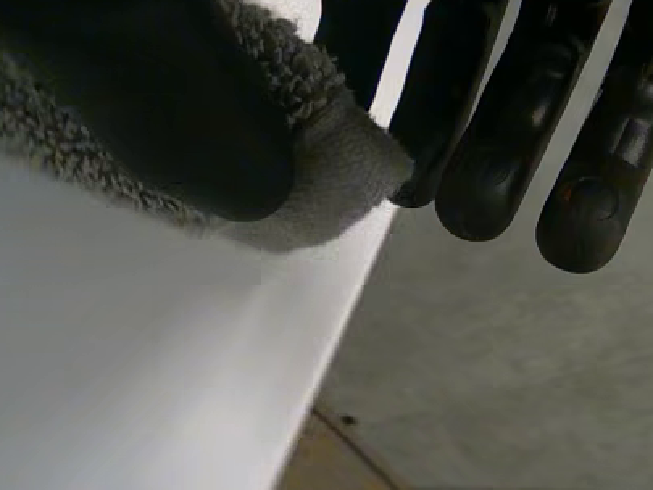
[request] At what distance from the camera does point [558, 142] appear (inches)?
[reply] 27.2 in
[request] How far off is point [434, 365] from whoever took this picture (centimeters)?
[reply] 99.8 cm
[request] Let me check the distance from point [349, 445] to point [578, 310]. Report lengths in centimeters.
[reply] 50.1 cm
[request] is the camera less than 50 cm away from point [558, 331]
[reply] No
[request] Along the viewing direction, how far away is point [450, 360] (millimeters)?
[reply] 979 mm
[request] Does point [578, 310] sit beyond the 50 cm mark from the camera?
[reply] Yes
